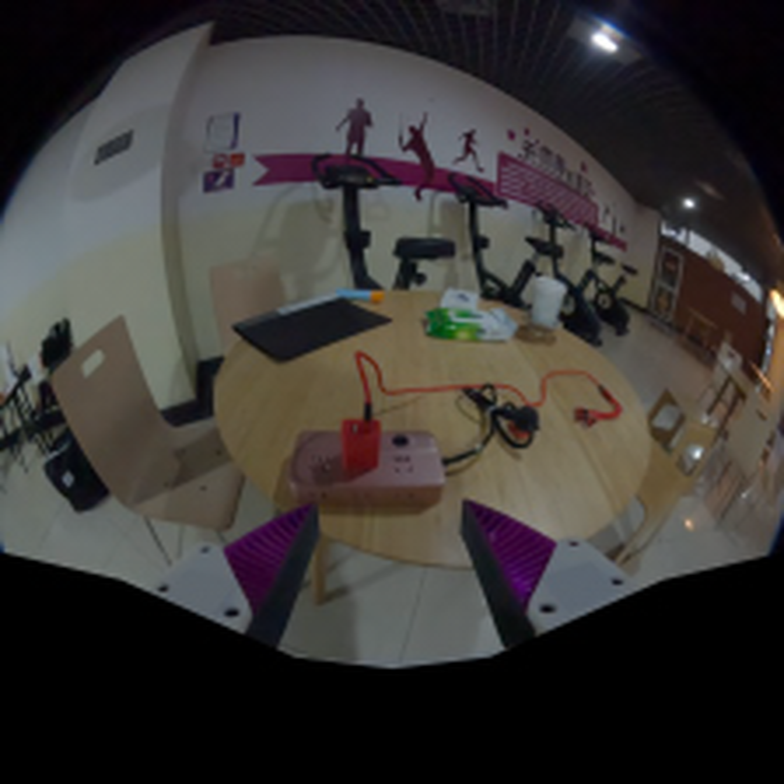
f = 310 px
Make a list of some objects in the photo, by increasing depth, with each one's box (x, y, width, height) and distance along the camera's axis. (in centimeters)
- red charger: [340, 420, 42, 56]; 28.3 cm
- pink power strip: [290, 430, 154, 81]; 30.1 cm
- black power cord: [441, 385, 98, 81]; 40.0 cm
- black laptop: [234, 298, 158, 62]; 62.7 cm
- white cup: [532, 276, 35, 53]; 66.5 cm
- green wipes package: [424, 308, 94, 32]; 66.7 cm
- wooden chair: [210, 262, 77, 92]; 124.4 cm
- black exercise bike: [312, 154, 143, 136]; 138.7 cm

